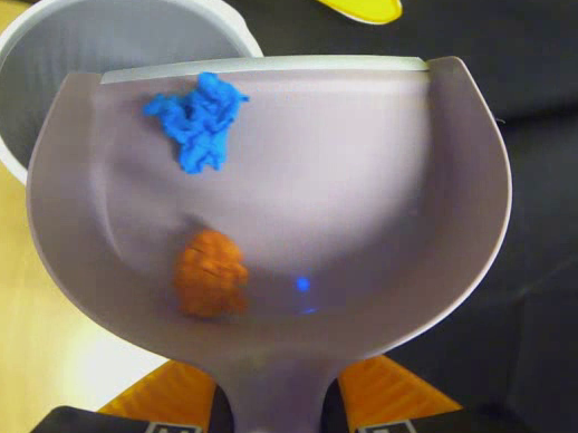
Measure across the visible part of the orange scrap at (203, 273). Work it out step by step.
True size ≈ 3.3 cm
Opposite edges: (174, 273), (248, 273)
Size in pixels = 248 - 174 = 74 px
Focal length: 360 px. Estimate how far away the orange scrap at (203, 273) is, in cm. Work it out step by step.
Depth = focal length * true size / size in pixels = 360 * 3.3 / 74 = 16.1 cm
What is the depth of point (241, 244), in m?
0.160
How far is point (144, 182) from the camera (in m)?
0.165
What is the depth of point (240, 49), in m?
0.278
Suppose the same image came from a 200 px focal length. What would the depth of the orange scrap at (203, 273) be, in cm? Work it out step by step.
Depth = focal length * true size / size in pixels = 200 * 3.3 / 74 = 8.9 cm
